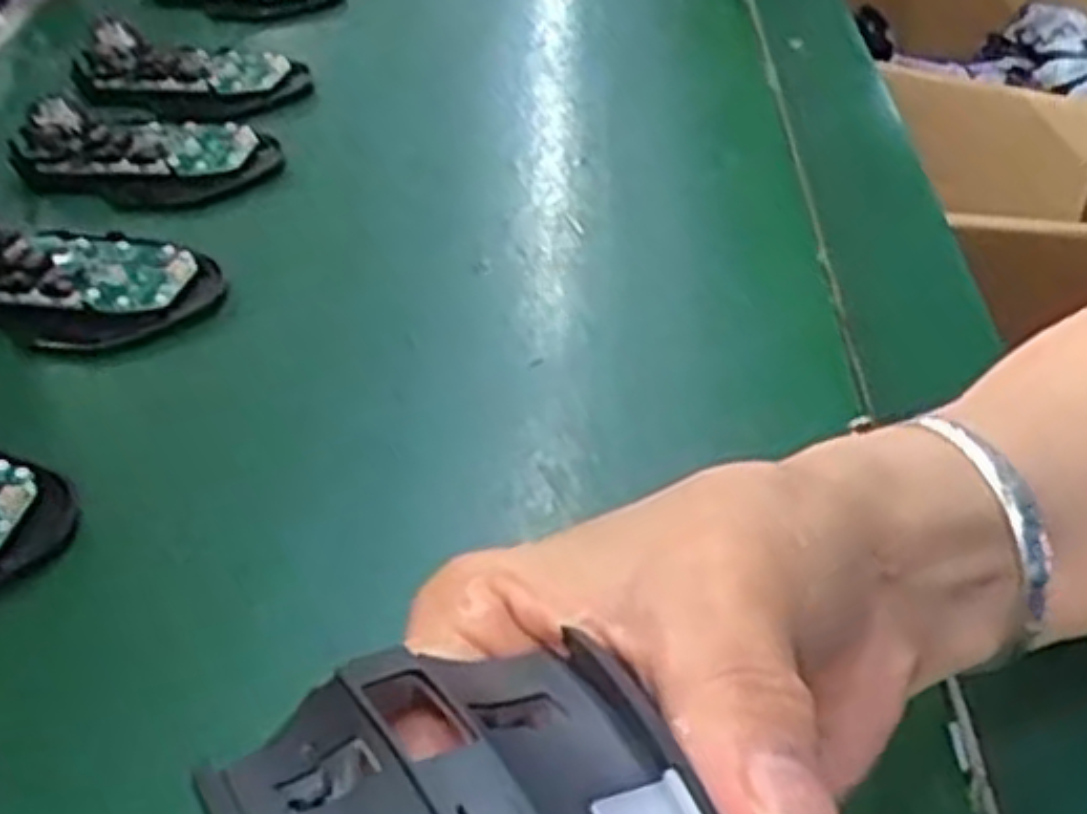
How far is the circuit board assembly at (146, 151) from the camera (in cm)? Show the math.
Edge pixels: (16, 133), (277, 174)
Real span: about 11.5 cm
Span in pixels = sqrt((277 - 16)^2 + (174 - 133)^2) = 264 px
Focal length: about 1290 px
Distance = focal length * real span / span in pixels = 1290 * 11.5 / 264 = 56.2 cm
